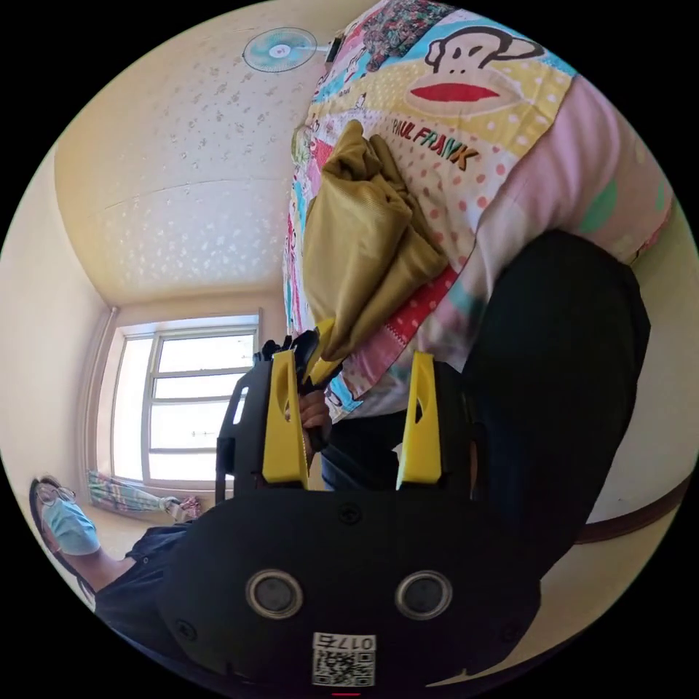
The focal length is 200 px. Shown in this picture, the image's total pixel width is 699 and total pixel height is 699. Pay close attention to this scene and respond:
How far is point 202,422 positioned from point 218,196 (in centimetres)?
227.7

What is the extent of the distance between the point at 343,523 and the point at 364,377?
1.046ft

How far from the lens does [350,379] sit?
0.405 m

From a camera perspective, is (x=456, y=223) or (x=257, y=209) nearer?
(x=456, y=223)

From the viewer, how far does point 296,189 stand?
45.61 inches

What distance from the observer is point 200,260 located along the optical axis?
173.9cm

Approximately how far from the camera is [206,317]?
2.143 meters

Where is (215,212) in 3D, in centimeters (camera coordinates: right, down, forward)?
(-119.8, -130.5, 134.5)

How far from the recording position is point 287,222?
1.663 meters

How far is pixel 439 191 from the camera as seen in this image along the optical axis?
0.142 meters

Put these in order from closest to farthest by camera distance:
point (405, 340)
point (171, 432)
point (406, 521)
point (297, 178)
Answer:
point (406, 521), point (405, 340), point (297, 178), point (171, 432)

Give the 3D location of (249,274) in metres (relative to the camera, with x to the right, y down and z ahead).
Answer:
(-1.144, -0.959, 2.122)

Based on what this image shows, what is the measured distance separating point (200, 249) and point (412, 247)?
236.5cm

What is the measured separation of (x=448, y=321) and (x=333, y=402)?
0.422 meters

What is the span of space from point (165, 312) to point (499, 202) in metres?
3.136

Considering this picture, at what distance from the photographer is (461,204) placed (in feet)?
0.424

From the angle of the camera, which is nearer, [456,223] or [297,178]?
[456,223]

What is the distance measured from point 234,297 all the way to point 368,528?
2.796 metres

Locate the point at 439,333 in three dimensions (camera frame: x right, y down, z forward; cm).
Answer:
(10.1, -2.5, 21.0)

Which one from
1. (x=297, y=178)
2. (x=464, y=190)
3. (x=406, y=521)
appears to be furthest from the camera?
(x=297, y=178)

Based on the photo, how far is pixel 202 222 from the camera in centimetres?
137.9

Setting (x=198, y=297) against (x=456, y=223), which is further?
(x=198, y=297)

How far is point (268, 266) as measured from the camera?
209.9 centimetres
